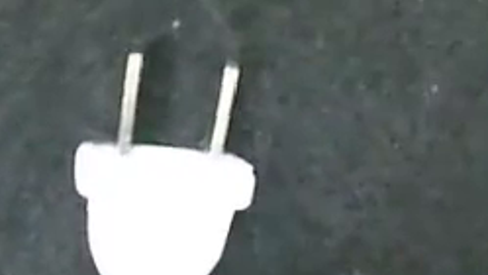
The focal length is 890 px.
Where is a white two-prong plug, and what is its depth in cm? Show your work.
Position in the image: (165, 205)
Endpoints: (88, 234), (234, 214)
Size in the image = √((234 − 88)² + (234 − 214)²) = 147 px
Real size ≈ 2.1 cm
Distance = focal length × real size ÷ size in the image = 890 × 2.1 ÷ 147 = 12.7 cm
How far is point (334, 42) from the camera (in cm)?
12.4
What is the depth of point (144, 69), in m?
0.124
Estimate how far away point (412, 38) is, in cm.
12.5
